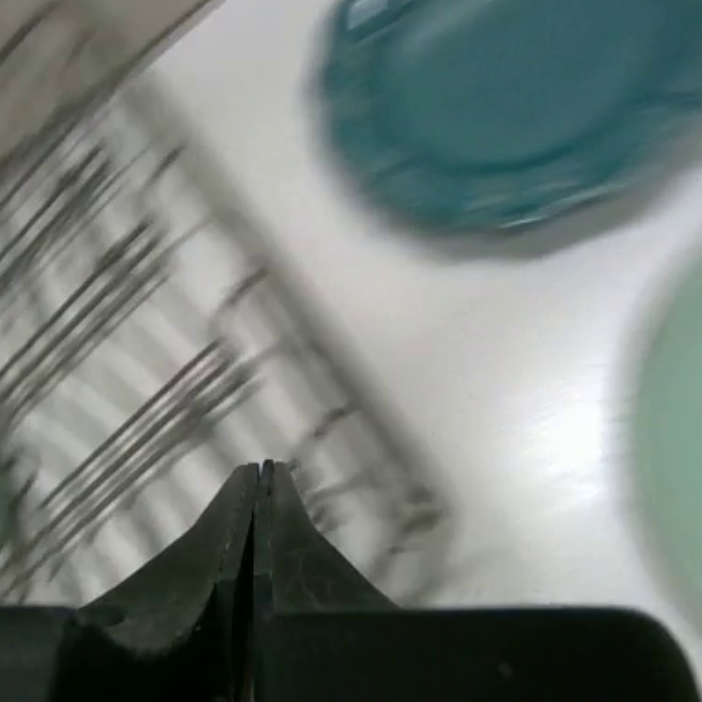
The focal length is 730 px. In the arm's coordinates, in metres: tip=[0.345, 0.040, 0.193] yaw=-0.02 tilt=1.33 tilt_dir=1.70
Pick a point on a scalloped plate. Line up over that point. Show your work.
Scalloped plate: pixel (533, 72)
Spot straight below the gripper: (505, 584)
Gap right in the image: about 0.049 m
Gap up in the image: about 0.221 m
Image right, in the arm's axes = (cos(yaw), sin(yaw)) = (cos(-0.02), sin(-0.02)) = (1.000, -0.020)
Image up, in the arm's axes = (-sin(yaw), cos(yaw)) = (0.020, 1.000)
Move = gap right * image right + gap up * image up = 0.049 * (1.000, -0.020) + 0.221 * (0.020, 1.000) = (0.053, 0.220) m
Target = tip + move = (0.345, 0.040) + (0.053, 0.220) = (0.398, 0.260) m
Length of the move = sqrt(0.053^2 + 0.220^2) = 0.226 m
Lined up before the move (within 0.02 m)? 0.226 >= 0.02, so no
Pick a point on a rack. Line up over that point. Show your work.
Rack: pixel (122, 386)
Spot straight below the gripper: (505, 584)
Gap right in the image: about -0.198 m
Gap up in the image: about 0.126 m
Image right, in the arm's axes = (cos(yaw), sin(yaw)) = (cos(-0.02), sin(-0.02)) = (1.000, -0.020)
Image up, in the arm's axes = (-sin(yaw), cos(yaw)) = (0.020, 1.000)
Move = gap right * image right + gap up * image up = -0.198 * (1.000, -0.020) + 0.126 * (0.020, 1.000) = (-0.195, 0.130) m
Target = tip + move = (0.345, 0.040) + (-0.195, 0.130) = (0.150, 0.170) m
Length of the move = sqrt((-0.195)^2 + 0.130^2) = 0.234 m
Lined up before the move (within 0.02 m)? 0.234 >= 0.02, so no
